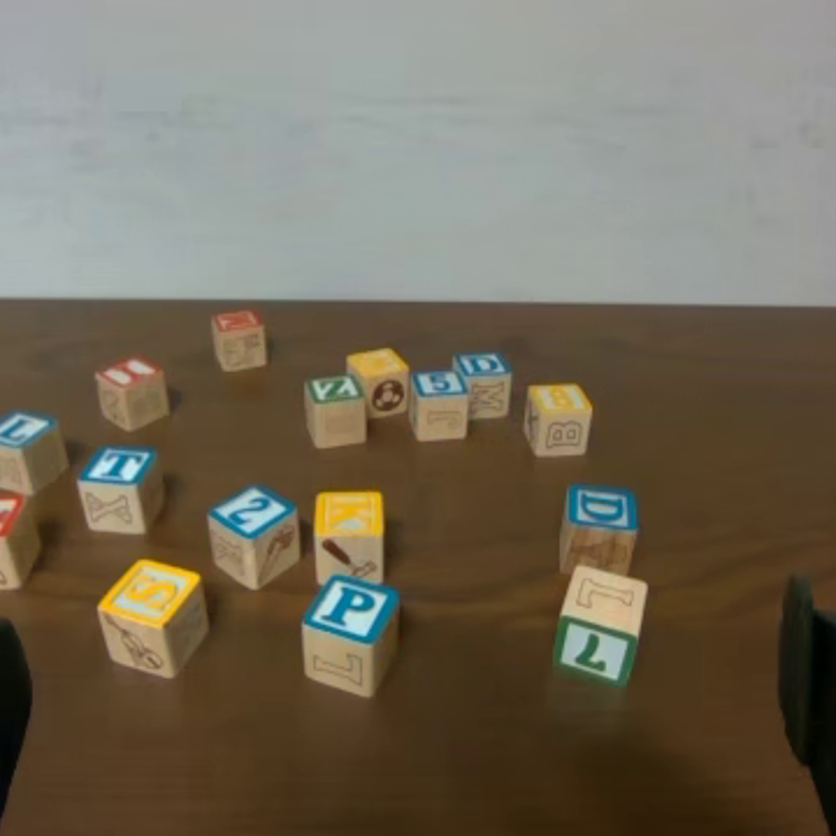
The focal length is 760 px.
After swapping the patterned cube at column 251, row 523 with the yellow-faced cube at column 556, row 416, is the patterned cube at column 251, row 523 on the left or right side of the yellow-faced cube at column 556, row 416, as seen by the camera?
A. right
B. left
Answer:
A
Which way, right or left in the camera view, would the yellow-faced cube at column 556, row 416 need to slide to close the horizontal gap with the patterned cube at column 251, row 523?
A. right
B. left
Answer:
B
